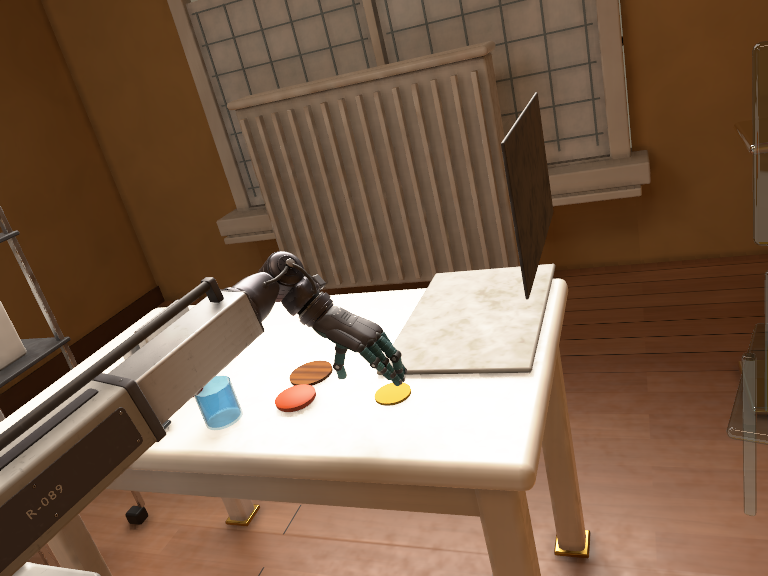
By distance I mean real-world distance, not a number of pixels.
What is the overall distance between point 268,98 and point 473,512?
7.913 feet

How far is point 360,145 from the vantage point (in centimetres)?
293.1

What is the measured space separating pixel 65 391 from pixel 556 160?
2.686 metres

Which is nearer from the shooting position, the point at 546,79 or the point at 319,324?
the point at 319,324

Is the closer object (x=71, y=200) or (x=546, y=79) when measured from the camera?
(x=546, y=79)

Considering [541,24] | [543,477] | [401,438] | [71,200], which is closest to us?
[401,438]

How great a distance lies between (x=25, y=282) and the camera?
3429mm

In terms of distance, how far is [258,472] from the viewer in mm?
1078

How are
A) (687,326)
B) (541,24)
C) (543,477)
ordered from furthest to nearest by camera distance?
1. (541,24)
2. (687,326)
3. (543,477)

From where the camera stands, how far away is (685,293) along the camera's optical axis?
2.807 meters

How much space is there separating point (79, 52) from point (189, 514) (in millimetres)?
2885

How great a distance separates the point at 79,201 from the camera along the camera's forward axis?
379.5cm

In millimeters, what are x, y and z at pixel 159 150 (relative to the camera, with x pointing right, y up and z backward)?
(-1373, 841, -3837)

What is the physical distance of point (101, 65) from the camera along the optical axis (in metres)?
3.704

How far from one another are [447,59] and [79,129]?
245.2 centimetres

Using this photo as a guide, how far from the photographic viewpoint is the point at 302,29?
315.5 centimetres

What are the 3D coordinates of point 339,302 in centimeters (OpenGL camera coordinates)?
(-11.4, -3.7, -160.2)

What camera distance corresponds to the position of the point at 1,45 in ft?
11.140

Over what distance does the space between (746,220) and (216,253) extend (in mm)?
2992

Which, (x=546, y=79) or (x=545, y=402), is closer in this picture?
(x=545, y=402)

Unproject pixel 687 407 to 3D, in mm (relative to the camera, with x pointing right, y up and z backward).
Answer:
(1022, -402, -2112)

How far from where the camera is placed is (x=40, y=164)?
140.38 inches

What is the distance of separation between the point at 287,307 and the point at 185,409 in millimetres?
401
